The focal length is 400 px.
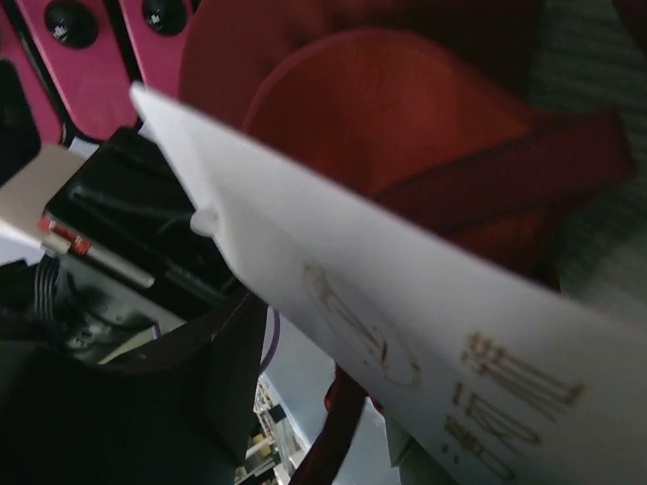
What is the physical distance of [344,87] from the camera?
4.98 inches

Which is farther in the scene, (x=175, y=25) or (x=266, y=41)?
(x=175, y=25)

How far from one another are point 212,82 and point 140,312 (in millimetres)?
120

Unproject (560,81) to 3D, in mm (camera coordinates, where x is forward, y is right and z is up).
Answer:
(113, 68, 46)

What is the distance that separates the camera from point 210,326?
96 millimetres

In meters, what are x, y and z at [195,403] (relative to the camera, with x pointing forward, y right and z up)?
(0.071, -0.023, -0.029)

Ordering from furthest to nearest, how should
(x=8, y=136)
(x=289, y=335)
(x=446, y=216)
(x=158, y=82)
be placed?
(x=289, y=335) > (x=158, y=82) > (x=8, y=136) > (x=446, y=216)

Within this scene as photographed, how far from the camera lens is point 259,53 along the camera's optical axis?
0.449 feet

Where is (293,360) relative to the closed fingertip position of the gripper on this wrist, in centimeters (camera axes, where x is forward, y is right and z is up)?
(38.0, -3.9, -14.0)

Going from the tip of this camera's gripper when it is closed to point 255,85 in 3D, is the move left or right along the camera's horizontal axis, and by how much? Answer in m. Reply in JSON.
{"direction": "left", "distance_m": 0.022}

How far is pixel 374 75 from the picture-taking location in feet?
0.398

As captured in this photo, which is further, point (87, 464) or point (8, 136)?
point (8, 136)

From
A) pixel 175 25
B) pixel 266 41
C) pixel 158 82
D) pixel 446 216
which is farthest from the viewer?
pixel 158 82

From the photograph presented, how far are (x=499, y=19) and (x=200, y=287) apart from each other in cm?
15.3

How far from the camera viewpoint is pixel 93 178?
159mm

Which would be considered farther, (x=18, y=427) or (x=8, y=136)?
(x=8, y=136)

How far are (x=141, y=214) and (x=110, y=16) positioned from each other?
196mm

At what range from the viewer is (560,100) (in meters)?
0.115

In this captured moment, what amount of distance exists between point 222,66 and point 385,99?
2.38 inches

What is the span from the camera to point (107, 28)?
0.903ft

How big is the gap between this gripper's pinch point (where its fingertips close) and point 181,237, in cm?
7.2

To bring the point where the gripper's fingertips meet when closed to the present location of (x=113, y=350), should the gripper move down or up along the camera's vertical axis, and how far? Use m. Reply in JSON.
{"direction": "down", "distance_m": 0.043}

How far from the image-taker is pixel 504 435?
0.160 ft

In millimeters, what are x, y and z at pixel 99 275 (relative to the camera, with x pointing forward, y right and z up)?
(166, -95, -14)

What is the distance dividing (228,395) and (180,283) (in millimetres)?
98

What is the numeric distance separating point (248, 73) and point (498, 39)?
0.083 meters

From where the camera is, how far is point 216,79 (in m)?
0.143
